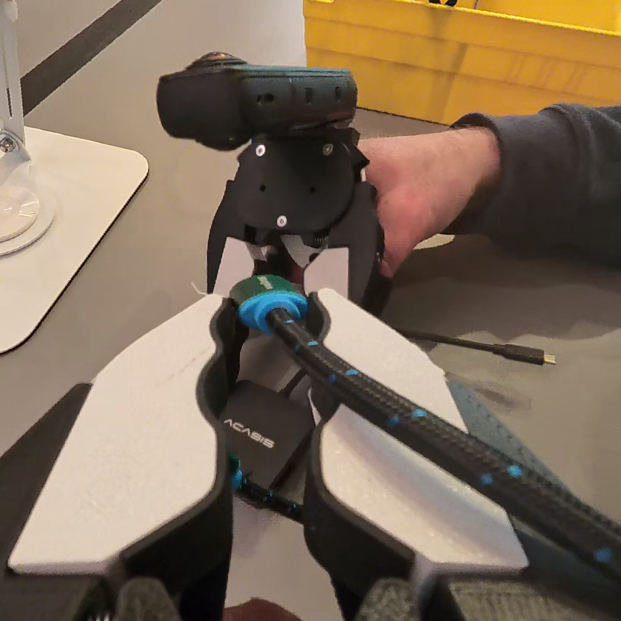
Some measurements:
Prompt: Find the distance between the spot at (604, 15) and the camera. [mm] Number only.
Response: 538

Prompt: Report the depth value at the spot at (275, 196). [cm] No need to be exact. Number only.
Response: 26

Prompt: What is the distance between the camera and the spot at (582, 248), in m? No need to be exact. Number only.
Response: 0.36

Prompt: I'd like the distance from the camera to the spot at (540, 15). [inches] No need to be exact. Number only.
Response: 22

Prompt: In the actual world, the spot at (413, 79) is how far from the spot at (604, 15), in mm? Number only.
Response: 249

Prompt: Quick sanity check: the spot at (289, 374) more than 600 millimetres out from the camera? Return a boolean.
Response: false

